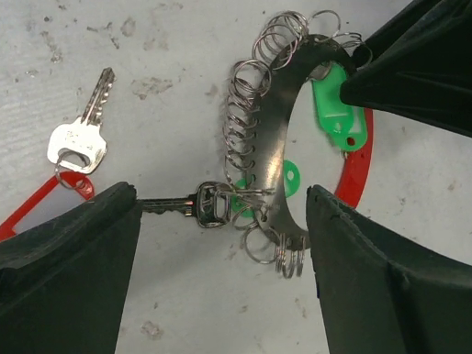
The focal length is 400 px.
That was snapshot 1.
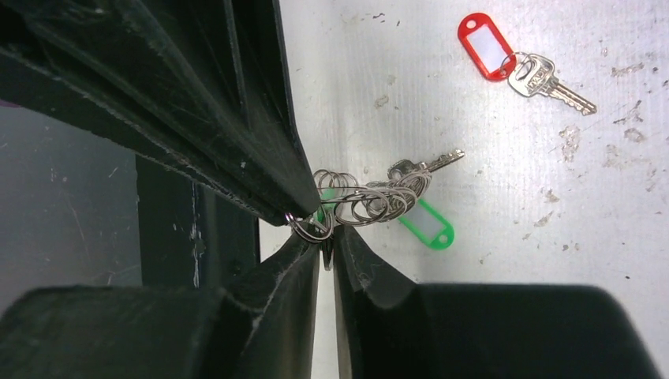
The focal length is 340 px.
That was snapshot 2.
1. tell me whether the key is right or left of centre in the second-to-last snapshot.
left
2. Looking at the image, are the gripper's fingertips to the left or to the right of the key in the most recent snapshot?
left
